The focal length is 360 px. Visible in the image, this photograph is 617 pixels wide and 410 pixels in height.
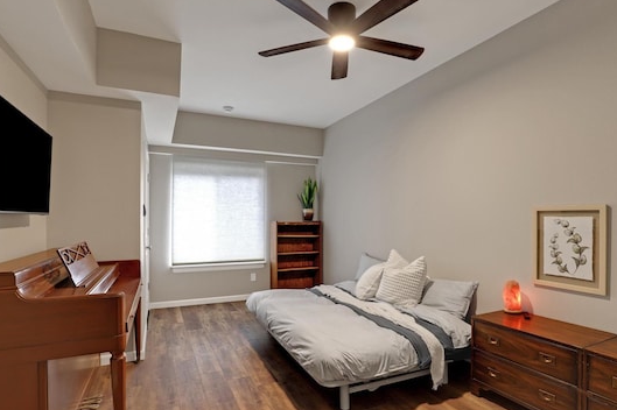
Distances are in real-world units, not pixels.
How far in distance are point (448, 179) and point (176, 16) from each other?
8.56 feet

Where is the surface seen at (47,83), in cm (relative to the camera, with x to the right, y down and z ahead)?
(-197, -92, 282)

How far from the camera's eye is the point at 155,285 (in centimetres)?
514

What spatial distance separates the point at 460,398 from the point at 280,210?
392 centimetres

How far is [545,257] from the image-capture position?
2.43 m

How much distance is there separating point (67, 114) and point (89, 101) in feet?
0.65

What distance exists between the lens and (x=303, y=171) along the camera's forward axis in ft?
19.6

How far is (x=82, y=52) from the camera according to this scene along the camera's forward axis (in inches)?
93.5

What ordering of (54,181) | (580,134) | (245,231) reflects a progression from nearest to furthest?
(580,134) < (54,181) < (245,231)

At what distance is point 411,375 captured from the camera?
8.30 feet

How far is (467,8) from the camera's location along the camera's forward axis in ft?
8.14

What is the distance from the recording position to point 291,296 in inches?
146

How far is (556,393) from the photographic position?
1.98m

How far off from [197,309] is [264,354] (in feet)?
6.81

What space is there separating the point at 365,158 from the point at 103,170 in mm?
2912

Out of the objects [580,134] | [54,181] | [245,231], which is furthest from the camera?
[245,231]

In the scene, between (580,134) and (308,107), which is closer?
(580,134)

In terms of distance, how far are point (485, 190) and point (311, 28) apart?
6.29ft

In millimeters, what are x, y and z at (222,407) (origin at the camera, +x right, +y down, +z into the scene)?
(-590, 1394, 2427)

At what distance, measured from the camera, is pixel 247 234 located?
5.65 m

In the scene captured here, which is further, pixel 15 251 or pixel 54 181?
pixel 54 181

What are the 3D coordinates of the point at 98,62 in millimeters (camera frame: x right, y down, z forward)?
(-1582, -1077, 2803)

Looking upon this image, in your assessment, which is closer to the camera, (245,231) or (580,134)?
(580,134)
